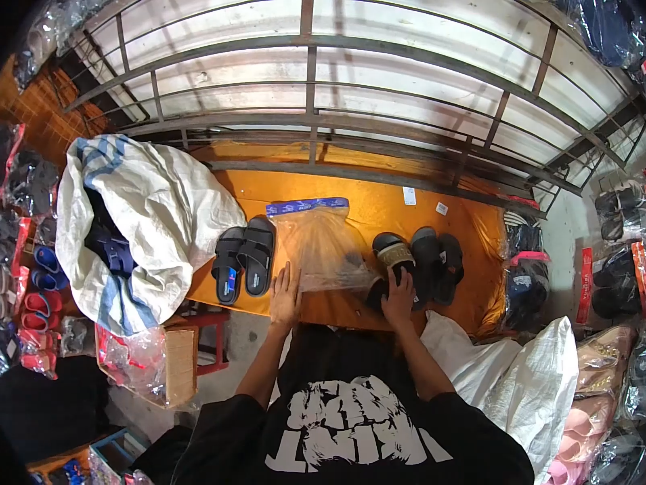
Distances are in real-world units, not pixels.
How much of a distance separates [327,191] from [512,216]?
0.75 metres

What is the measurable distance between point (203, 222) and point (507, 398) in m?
1.00

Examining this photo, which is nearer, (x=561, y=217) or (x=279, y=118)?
(x=279, y=118)

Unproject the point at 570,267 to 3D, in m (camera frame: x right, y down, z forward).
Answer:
(1.049, 0.098, 0.654)

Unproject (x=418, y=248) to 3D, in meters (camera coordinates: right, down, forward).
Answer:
(0.327, 0.021, 0.806)

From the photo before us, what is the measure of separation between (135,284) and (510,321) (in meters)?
1.30

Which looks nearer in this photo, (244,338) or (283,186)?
(283,186)

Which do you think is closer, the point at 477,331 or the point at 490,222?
the point at 477,331

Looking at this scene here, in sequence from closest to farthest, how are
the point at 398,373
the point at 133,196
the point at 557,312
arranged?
the point at 398,373 < the point at 133,196 < the point at 557,312

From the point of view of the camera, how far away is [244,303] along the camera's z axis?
0.79 m

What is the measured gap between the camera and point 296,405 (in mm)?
361

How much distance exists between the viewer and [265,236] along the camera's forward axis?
812 millimetres

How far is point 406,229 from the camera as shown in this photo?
84.0 centimetres

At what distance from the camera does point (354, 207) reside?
0.88 m

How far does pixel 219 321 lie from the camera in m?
1.37

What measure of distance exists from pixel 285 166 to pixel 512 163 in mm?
736

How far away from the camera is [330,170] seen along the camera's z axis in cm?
79.5

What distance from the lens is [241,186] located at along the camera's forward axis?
92.6cm

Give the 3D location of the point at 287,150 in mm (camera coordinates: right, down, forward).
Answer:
(-144, -366, 941)

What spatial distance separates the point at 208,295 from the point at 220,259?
13.7 cm

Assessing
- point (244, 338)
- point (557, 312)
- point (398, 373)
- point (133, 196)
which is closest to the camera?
point (398, 373)

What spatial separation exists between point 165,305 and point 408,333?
2.292 feet

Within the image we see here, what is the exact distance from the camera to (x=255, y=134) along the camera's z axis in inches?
38.36
